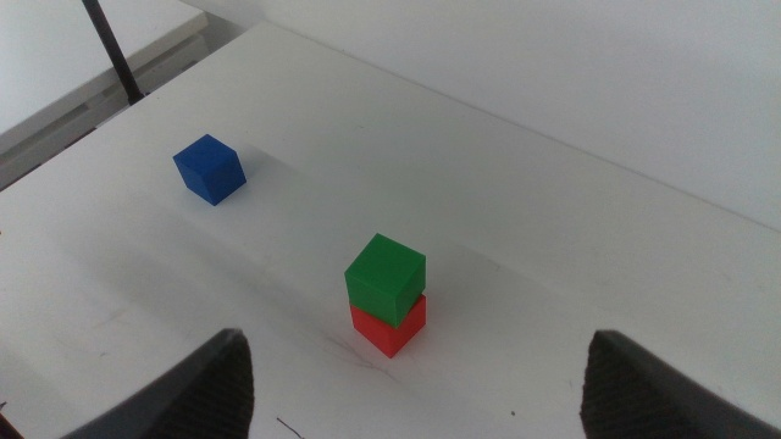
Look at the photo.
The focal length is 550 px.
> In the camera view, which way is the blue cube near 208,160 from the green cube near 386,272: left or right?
Left
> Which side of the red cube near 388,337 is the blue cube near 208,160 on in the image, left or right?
Left
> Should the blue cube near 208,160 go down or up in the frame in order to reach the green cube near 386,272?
Down
